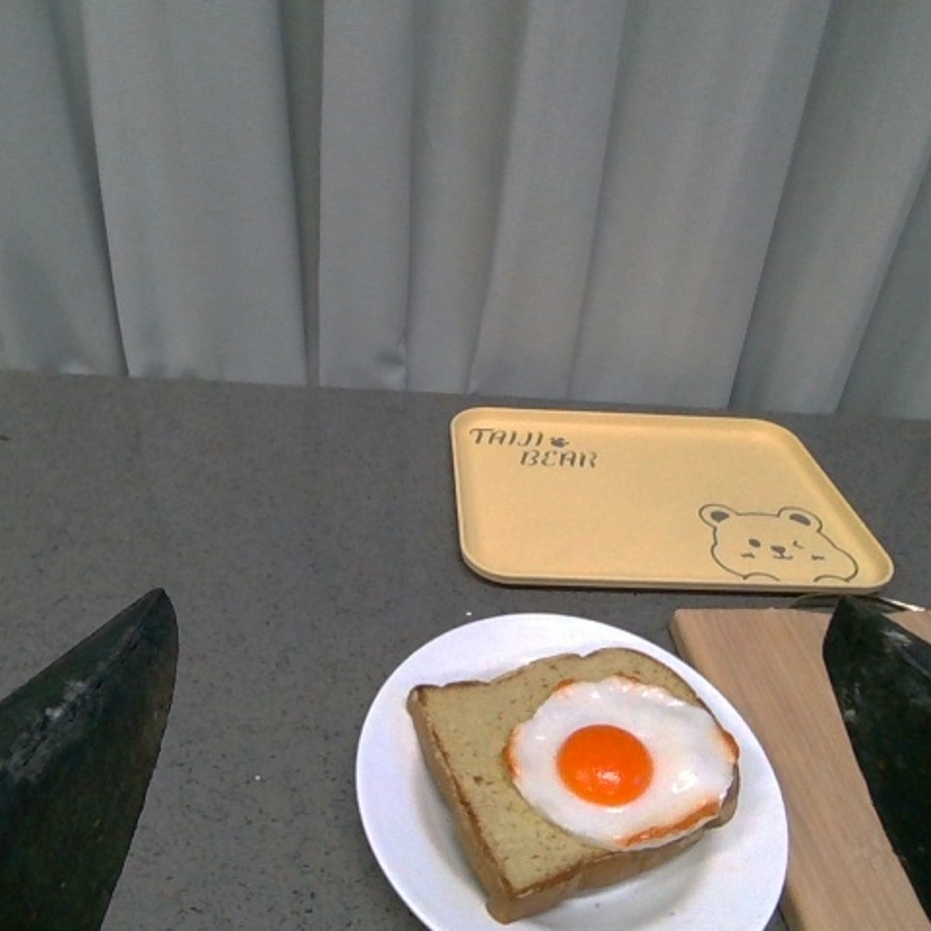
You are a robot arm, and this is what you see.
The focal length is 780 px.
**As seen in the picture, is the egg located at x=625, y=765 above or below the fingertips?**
below

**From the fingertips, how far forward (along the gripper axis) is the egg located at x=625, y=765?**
approximately 146 mm

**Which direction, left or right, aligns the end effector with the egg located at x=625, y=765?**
right

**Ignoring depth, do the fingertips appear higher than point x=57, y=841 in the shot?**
yes

